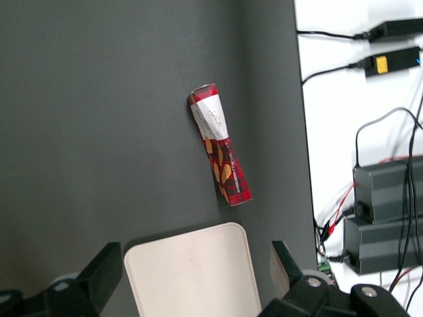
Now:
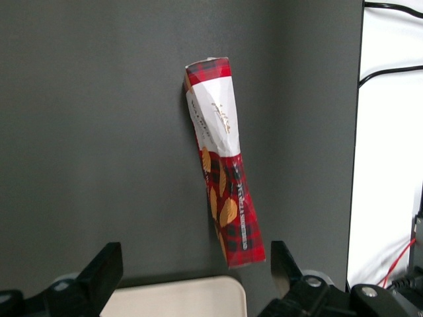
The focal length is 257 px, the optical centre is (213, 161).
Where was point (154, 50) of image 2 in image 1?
[166, 80]
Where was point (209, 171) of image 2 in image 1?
[211, 152]
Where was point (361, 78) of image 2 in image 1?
[303, 80]
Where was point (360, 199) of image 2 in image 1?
[314, 159]
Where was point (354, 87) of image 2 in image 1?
[299, 87]
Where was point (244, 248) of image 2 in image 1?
[238, 192]
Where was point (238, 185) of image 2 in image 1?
[230, 154]
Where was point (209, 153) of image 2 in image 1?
[210, 140]
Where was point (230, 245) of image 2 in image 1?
[230, 191]
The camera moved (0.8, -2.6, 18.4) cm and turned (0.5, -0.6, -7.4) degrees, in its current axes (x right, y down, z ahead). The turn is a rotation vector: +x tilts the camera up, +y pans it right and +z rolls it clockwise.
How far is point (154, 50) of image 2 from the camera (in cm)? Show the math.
In image 1: (166, 80)
Lens distortion: small
Corrected for the turn = (166, 80) rotated by (-0.5, 0.6, 7.4) degrees = (180, 77)
Disparity in y = 77 - 50 = 27 px
Pixels from centre = 77 - 161 = -84 px
Depth = (focal length · move down - pixels from centre · move ahead) / disparity = (257 · (-2.6) - (-84) · 18.4) / 27 = (-668.2 - (-1545.6)) / 27 = 877.4 / 27 = 32.5 cm
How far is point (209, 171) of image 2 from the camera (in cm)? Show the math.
In image 1: (211, 152)
Lens distortion: small
Corrected for the turn = (211, 152) rotated by (-0.5, 0.6, 7.4) degrees = (215, 154)
Disparity in y = 154 - 171 = -17 px
Pixels from centre = 154 - 161 = -7 px
Depth = (focal length · move down - pixels from centre · move ahead) / disparity = (257 · (-2.6) - (-7) · 18.4) / (-17) = (-668.2 - (-128.8)) / (-17) = -539.4 / (-17) = 31.7 cm
